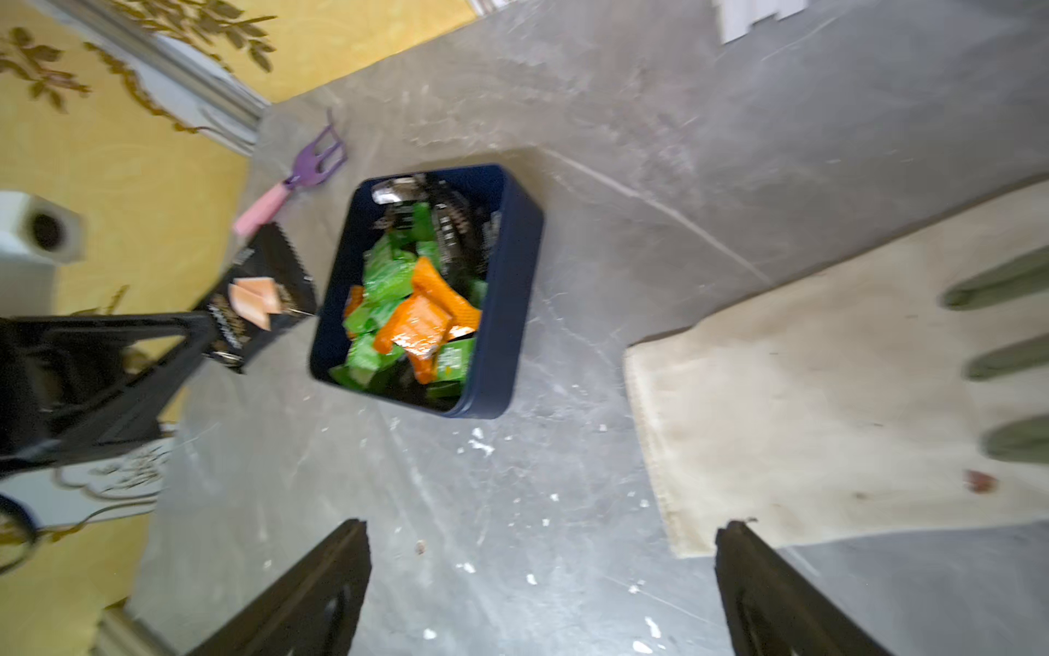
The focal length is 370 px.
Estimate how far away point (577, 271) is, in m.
0.303
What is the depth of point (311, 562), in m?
0.079
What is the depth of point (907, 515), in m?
0.186
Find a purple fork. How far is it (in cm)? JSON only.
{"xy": [311, 171], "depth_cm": 49.8}
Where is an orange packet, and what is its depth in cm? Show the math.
Pixel: (417, 326)
Endpoints: (392, 315), (436, 351)
Size in pixels = √((436 - 392)² + (351 - 315)²) = 57 px
Physical size ≈ 4.6 cm
Depth = focal length · physical size / size in pixels = 370 · 4.6 / 57 = 29.9 cm
